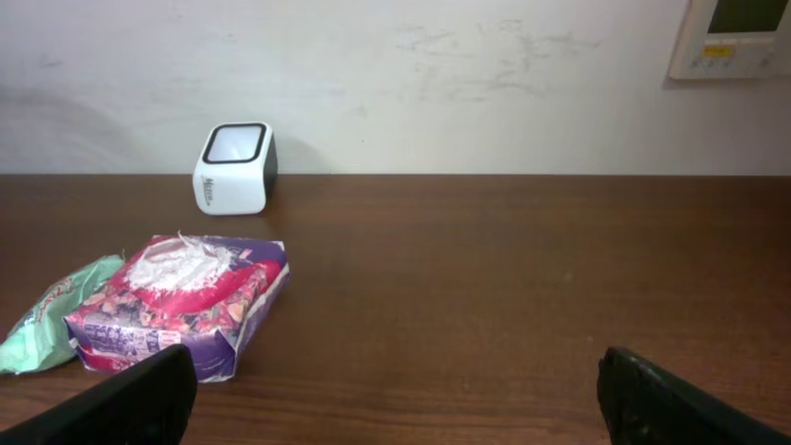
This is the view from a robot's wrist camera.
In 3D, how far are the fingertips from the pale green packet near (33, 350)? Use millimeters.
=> roughly 322 millimeters
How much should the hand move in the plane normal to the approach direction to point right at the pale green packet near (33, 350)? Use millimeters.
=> 256 millimeters left, 130 millimeters down
